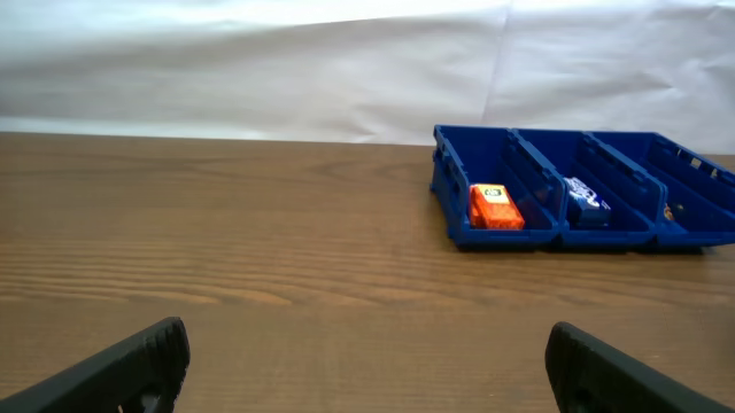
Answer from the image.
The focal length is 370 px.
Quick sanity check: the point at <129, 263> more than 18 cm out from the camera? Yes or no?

Yes.

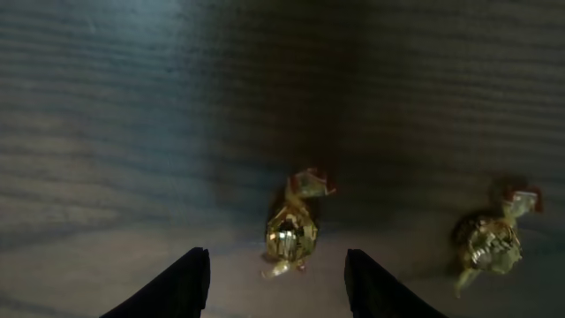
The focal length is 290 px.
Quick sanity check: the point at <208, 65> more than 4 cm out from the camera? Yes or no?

Yes.

